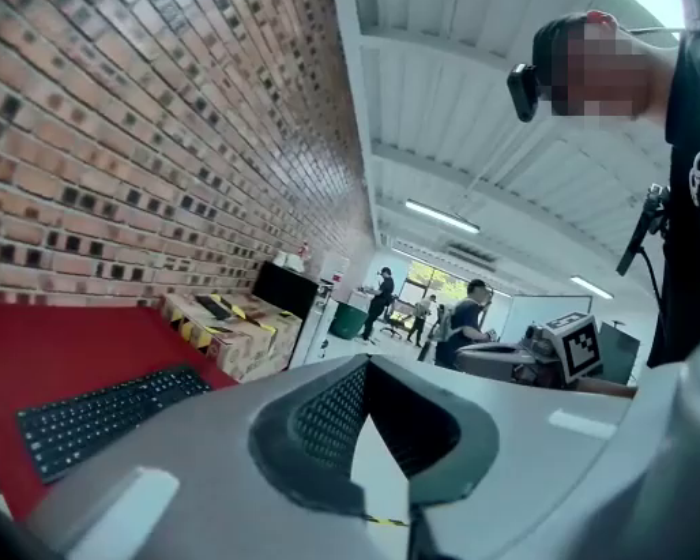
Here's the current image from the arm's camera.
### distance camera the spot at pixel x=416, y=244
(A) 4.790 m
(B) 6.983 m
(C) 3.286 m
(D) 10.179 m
A

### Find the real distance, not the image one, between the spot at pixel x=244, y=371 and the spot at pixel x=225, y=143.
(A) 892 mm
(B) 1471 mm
A

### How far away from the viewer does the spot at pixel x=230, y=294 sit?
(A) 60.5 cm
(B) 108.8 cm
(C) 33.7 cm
B

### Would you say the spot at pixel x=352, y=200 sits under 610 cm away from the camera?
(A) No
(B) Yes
B

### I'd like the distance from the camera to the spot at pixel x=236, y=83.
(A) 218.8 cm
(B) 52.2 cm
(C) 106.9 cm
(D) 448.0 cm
B

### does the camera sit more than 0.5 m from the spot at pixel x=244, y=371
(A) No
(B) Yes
B

